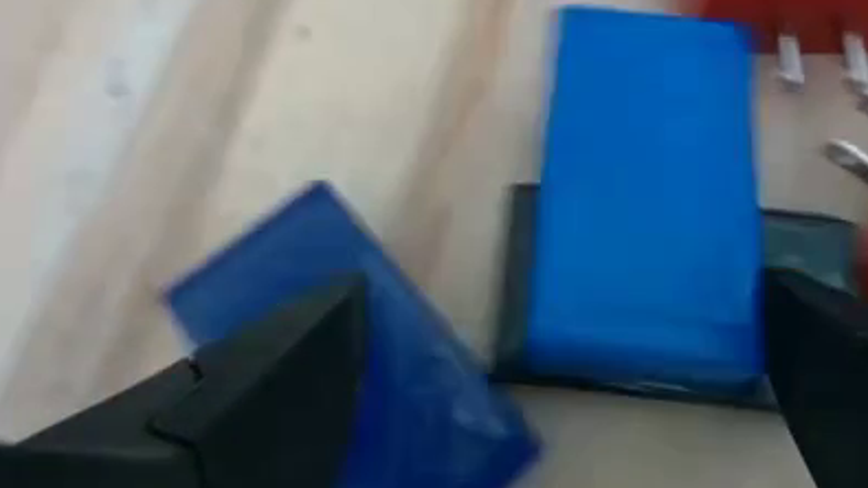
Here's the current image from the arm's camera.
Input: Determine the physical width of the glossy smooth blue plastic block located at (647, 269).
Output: Approx. 0.033 m
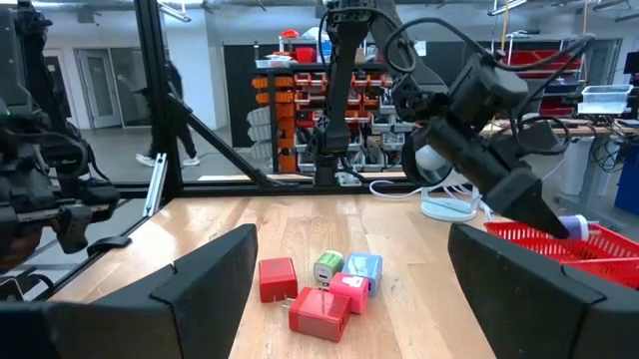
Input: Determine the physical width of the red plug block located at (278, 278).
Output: Approx. 0.043 m
